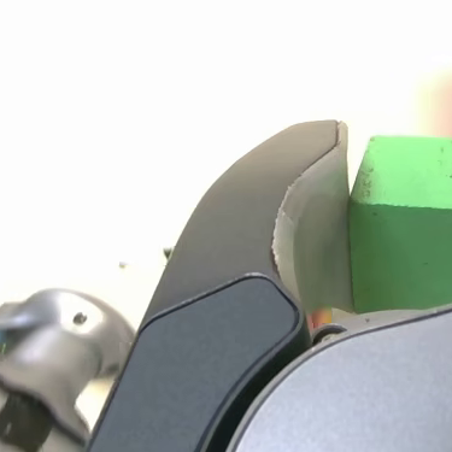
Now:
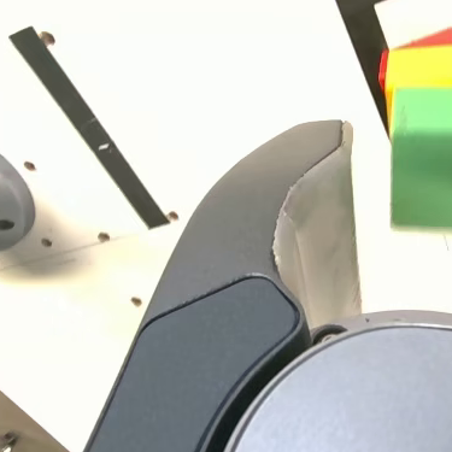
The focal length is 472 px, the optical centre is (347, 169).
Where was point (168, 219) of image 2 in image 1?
hidden
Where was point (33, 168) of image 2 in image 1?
hidden
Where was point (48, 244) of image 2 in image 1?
hidden
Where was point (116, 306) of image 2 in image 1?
hidden
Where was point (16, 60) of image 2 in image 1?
[162, 263]
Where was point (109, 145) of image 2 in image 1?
hidden
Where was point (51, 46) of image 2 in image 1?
hidden
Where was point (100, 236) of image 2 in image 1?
hidden
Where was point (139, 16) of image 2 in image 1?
hidden
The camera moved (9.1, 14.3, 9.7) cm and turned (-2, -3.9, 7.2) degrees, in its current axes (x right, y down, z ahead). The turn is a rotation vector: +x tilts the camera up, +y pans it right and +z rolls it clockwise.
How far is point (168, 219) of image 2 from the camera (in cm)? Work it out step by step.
Same point in image 1: hidden, so can't triangulate
Estimated depth ≈ 33.4 cm
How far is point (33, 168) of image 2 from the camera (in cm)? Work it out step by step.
Same point in image 1: hidden, so can't triangulate
Estimated depth ≈ 32.4 cm
